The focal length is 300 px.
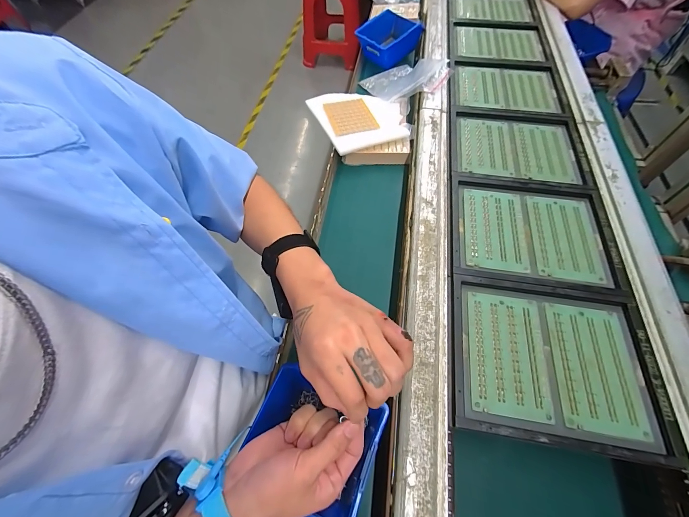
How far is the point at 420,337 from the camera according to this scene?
1.174 feet

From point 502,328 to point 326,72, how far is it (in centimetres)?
203.8

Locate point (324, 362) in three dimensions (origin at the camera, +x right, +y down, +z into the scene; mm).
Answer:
(-16, 81, 238)

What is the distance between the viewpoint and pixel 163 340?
0.241 meters

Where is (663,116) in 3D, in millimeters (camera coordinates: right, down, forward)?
(1689, -751, 1609)

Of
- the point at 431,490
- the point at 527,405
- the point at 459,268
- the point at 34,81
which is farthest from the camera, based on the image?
the point at 459,268

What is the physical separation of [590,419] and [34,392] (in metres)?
0.466

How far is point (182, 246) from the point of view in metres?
0.219

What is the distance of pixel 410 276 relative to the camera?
0.404 metres

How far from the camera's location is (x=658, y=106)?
1.624 metres

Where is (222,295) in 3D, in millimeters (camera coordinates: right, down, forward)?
(-100, 30, 249)

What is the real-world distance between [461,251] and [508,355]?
145 mm

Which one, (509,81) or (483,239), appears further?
(509,81)

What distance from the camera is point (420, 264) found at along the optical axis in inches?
16.01

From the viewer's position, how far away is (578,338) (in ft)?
1.189

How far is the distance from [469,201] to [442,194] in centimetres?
4.3

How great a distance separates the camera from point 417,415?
31.7 cm

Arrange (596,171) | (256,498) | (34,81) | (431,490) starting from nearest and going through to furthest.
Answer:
1. (34,81)
2. (256,498)
3. (431,490)
4. (596,171)

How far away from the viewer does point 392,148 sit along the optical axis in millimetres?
570

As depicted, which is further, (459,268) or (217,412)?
(459,268)

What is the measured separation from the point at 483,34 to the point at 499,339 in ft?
2.462

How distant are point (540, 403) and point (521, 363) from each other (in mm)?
43

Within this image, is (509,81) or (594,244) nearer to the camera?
(594,244)
